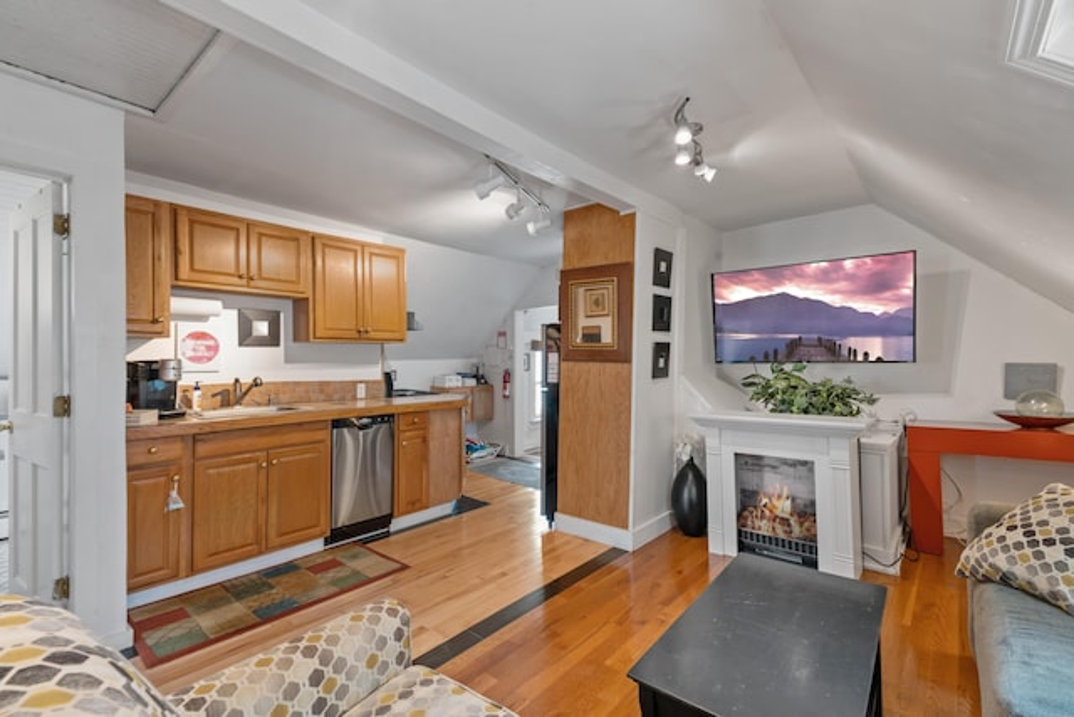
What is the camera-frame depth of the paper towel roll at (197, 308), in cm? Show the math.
Opposite edges: (170, 307), (222, 310)
Physical size across the line of sight: about 34.6 cm
Apparent size = sqrt((222 - 170)^2 + (310 - 307)^2) = 52 px
Focal length: about 500 px
Distance = focal length * physical size / apparent size = 500 * 34.6 / 52 = 332.7 cm
